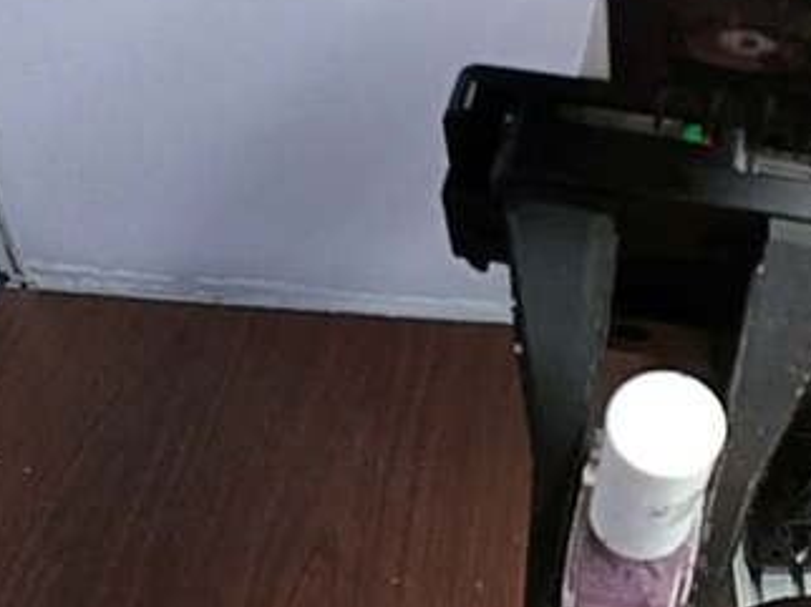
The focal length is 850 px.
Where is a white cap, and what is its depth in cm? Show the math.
Pixel: (666, 426)
Endpoints: (604, 448), (706, 482)
Size in the image = √((706 - 604)² + (482 - 448)²) = 108 px
Real size ≈ 1.4 cm
Distance = focal length × real size / size in the image = 850 × 1.4 / 108 = 11.0 cm
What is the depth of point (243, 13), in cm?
64.2
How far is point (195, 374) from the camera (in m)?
0.676
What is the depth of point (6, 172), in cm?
74.3
